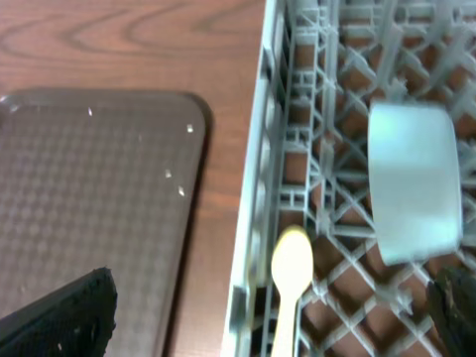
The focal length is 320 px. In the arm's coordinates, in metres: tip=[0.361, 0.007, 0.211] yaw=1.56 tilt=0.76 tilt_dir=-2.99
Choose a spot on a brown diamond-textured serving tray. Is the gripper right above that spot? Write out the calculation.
Brown diamond-textured serving tray: at (73, 191)
Where the gripper would land: (302, 288)
Offset right in the image ≈ -0.258 m
Offset up in the image ≈ 0.102 m
Image right, in the arm's axes = (cos(yaw), sin(yaw)) = (cos(1.56), sin(1.56)) = (0.011, 1.000)
Image up, in the arm's axes = (-sin(yaw), cos(yaw)) = (-1.000, 0.011)
Move = offset right × image right + offset up × image up = -0.258 × (0.011, 1.000) + 0.102 × (-1.000, 0.011) = (-0.105, -0.257) m
Goal = tip + move = (0.361, 0.007) + (-0.105, -0.257) = (0.256, -0.250) m
Distance to move = √((-0.105)² + (-0.257)²) = 0.278 m
Lined up (within 0.02 m)? 0.278 ≥ 0.02, so no
